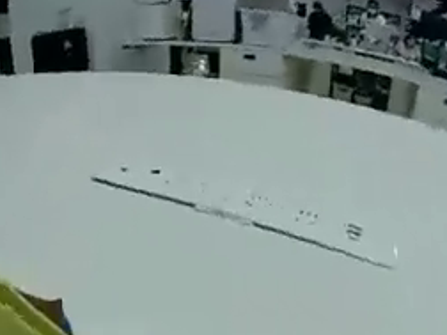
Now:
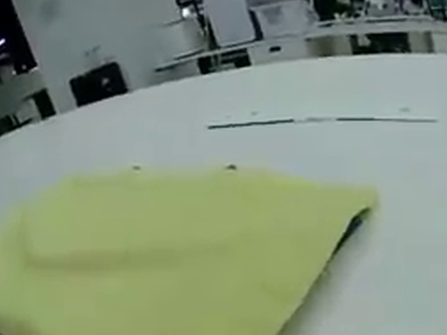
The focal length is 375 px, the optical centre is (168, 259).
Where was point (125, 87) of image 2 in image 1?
[86, 58]
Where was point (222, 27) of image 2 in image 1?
[202, 20]
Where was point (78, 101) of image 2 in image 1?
[35, 64]
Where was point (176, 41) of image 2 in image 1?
[151, 22]
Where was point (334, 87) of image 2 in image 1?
[278, 147]
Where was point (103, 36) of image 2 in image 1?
out of view
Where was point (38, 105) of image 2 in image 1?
out of view
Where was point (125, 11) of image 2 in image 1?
out of view
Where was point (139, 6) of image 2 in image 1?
out of view
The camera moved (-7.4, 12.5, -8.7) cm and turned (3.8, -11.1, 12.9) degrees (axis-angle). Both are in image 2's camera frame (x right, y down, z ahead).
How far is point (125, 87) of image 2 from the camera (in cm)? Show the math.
Same point in image 1: (86, 58)
Lens distortion: too large to triangulate
Depth by eye ≈ 257.7 cm
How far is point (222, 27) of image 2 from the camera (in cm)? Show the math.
Same point in image 1: (202, 20)
Lens distortion: too large to triangulate
Depth by eye ≈ 207.8 cm
